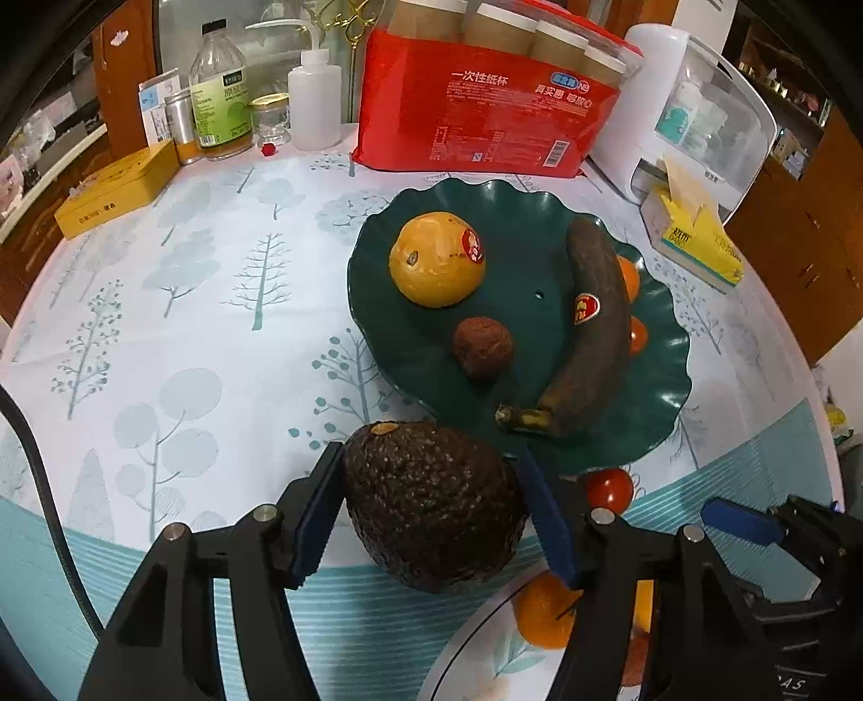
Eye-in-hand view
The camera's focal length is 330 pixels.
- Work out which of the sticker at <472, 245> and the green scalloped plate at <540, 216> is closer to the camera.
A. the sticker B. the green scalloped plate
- A. the sticker
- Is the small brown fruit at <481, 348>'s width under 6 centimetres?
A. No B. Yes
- B. Yes
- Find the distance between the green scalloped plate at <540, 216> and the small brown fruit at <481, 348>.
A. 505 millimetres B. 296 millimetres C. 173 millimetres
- C. 173 millimetres
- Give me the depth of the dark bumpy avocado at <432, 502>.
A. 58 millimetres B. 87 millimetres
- B. 87 millimetres
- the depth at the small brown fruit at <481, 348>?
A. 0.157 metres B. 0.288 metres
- A. 0.157 metres
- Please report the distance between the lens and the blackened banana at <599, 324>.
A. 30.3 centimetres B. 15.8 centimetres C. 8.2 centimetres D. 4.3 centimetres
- B. 15.8 centimetres
